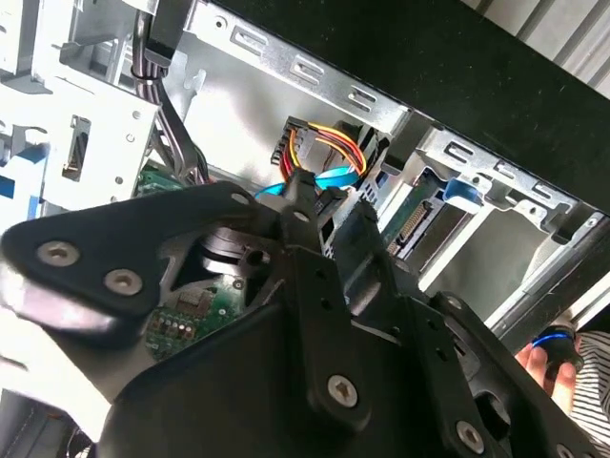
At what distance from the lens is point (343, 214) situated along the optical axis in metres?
0.150

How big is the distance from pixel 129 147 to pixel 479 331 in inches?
5.59

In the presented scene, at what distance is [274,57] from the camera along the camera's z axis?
130mm

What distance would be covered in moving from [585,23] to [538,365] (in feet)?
1.113

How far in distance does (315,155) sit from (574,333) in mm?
378

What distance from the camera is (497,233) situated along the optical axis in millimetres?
248

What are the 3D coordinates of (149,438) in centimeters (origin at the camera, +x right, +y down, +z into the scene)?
(-2.1, 2.9, 5.1)

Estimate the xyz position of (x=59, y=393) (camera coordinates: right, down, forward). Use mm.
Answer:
(-42, 29, 64)

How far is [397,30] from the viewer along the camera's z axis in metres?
0.122

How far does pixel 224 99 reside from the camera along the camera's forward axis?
301mm

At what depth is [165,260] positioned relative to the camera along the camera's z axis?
8.5 cm

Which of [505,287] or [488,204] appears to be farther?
[505,287]

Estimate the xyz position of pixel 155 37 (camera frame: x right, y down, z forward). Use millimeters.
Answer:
(-49, -64, 126)

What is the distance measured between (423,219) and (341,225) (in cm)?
5.6

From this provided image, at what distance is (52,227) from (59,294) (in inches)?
0.64

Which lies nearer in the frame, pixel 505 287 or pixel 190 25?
pixel 190 25

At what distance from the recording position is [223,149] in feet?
1.055

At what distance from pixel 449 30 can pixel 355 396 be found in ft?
0.385

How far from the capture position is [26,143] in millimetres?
147

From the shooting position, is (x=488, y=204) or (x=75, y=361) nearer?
(x=75, y=361)

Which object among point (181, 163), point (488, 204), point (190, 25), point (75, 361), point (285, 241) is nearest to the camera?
point (75, 361)

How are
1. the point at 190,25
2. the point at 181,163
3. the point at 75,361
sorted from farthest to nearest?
the point at 181,163, the point at 190,25, the point at 75,361

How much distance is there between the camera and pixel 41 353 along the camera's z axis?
64 millimetres
